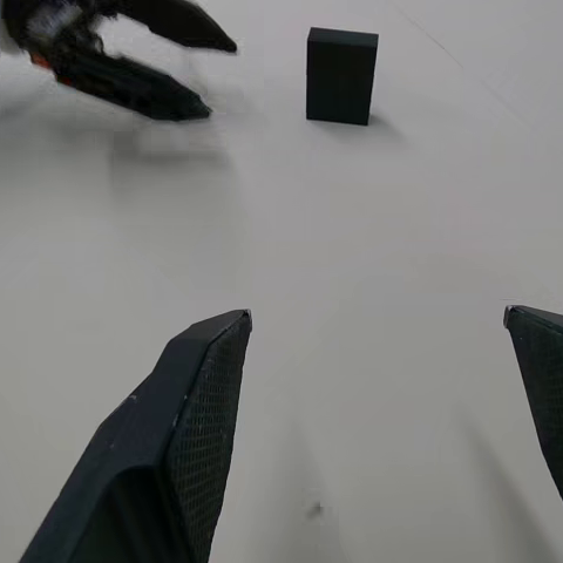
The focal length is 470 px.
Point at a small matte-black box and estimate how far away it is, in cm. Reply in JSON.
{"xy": [340, 55], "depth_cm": 26.9}
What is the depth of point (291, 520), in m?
0.145
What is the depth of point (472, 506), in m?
0.147
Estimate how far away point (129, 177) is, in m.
0.261
